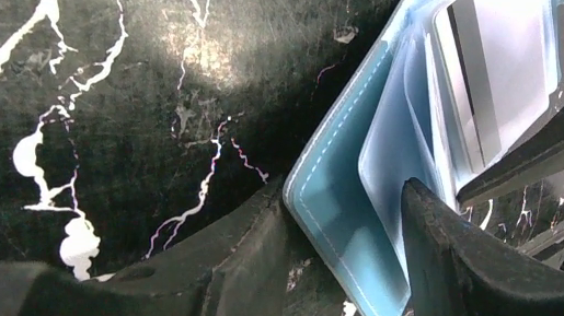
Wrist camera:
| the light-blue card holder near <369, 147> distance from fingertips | 2 centimeters |
